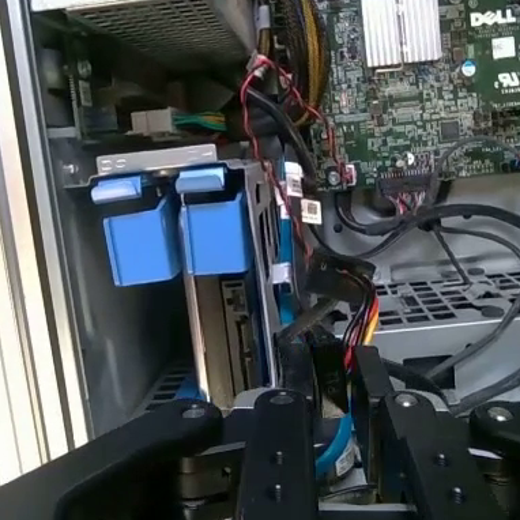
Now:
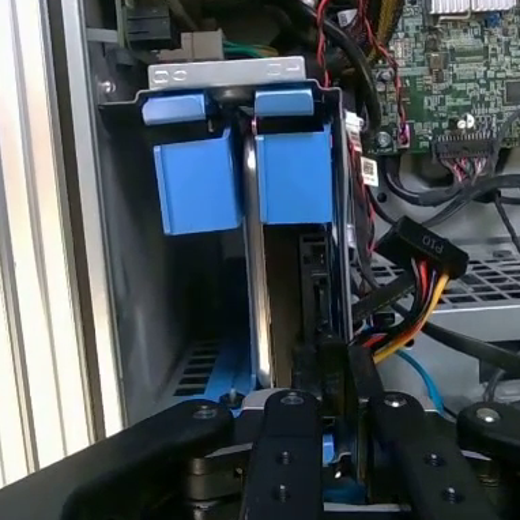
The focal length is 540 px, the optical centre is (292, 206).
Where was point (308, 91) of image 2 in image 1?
[219, 171]
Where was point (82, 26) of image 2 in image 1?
[42, 130]
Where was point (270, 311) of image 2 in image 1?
[203, 342]
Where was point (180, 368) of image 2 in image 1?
[155, 385]
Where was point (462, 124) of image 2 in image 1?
[402, 162]
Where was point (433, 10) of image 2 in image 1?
[370, 63]
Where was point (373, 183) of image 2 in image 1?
[316, 221]
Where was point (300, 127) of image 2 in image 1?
[215, 198]
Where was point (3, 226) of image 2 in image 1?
[13, 265]
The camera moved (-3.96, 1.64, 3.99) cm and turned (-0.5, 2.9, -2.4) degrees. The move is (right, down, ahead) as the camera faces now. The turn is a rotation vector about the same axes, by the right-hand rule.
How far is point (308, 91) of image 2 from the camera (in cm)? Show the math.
In image 1: (219, 171)
Lens distortion: small
With the camera's turn undone = (219, 171) rotated by (0.5, -2.9, 2.4) degrees = (193, 162)
Shift in x = 193 − 308 = -115 px
Pixels from centre = 193 − 292 = -99 px
Depth = (focal length × move right − pixels from centre × move ahead) / shift = (540 × (-3.96) − (-99) × 3.99) / (-115) = (-2138.4 − (-395.01)) / (-115) = -1743.39 / (-115) = 15.2 cm
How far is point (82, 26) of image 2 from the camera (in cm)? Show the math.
In image 1: (42, 130)
Lens distortion: small
With the camera's turn undone = (42, 130) rotated by (0.5, -2.9, 2.4) degrees = (11, 112)
Shift in y = 112 − 26 = 86 px
Pixels from centre = 112 − 206 = -94 px
Depth = (focal length × move down − pixels from centre × move ahead) / shift = (540 × 1.64 − (-94) × 3.99) / 86 = (885.6 − (-375.06)) / 86 = 1260.66 / 86 = 14.7 cm
